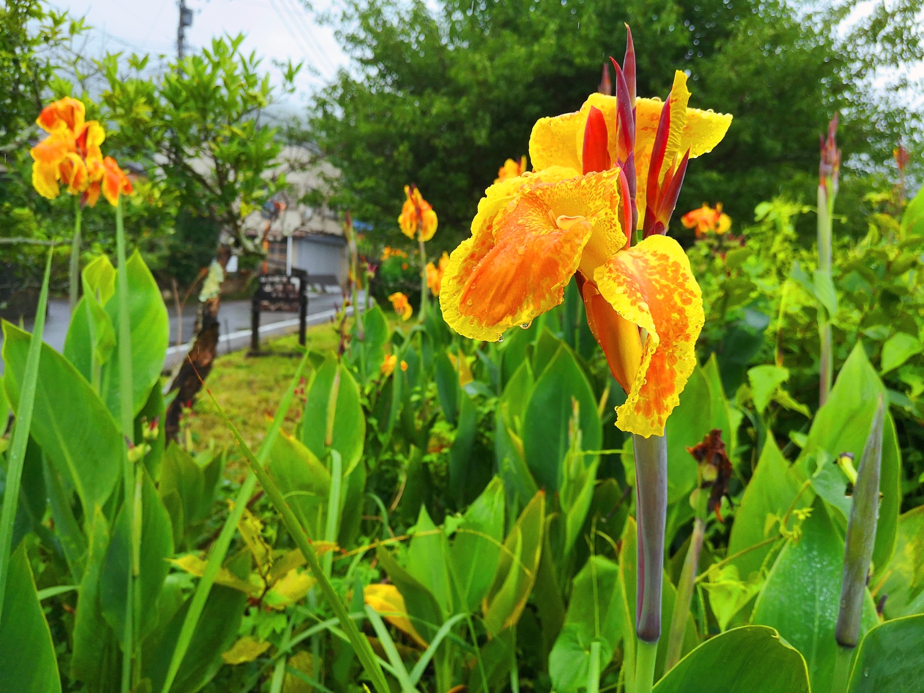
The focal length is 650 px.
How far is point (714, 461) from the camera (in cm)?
32.6
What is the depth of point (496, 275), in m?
0.242
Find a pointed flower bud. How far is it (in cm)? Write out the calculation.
Position in the image: (860, 533)
Edge pixels: (845, 646), (880, 394)
Size in pixels = √((880 − 845)² + (646 − 394)²) = 254 px
Physical size ≈ 11.0 cm
Distance from the camera = focal length × physical size / size in pixels = 650 × 11.0 / 254 = 28.1 cm
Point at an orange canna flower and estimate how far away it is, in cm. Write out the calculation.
Position in the image: (595, 244)
Edge pixels: (617, 67), (617, 424)
Size in pixels = 424 − 67 = 357 px
Physical size ≈ 13.6 cm
Distance from the camera = focal length × physical size / size in pixels = 650 × 13.6 / 357 = 24.8 cm
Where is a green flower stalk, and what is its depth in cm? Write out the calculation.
Position in the image: (823, 246)
Edge pixels: (820, 404), (834, 115)
Size in pixels = √((834 − 820)² + (404 − 115)²) = 289 px
Physical size ≈ 28.7 cm
Distance from the camera = focal length × physical size / size in pixels = 650 × 28.7 / 289 = 64.6 cm
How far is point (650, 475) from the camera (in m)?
0.262
